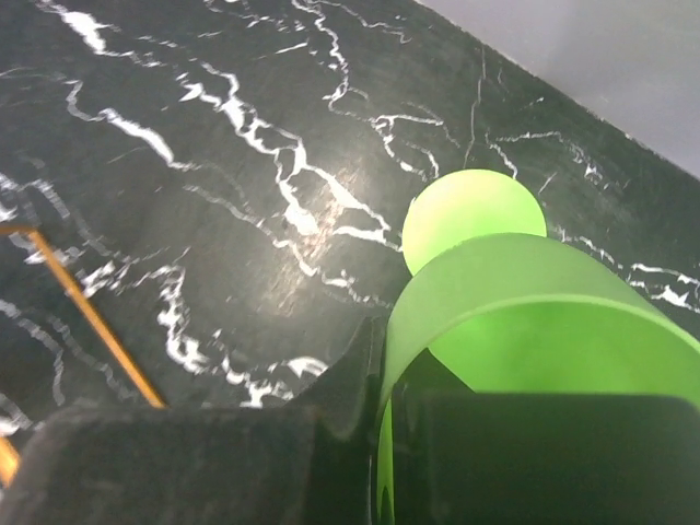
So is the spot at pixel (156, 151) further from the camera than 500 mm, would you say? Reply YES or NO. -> NO
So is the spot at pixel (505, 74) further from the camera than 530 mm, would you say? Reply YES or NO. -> NO
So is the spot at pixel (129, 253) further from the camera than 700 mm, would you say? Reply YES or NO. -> NO
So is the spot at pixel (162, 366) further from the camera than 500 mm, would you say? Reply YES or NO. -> NO
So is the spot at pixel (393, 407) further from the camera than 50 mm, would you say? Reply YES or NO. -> YES
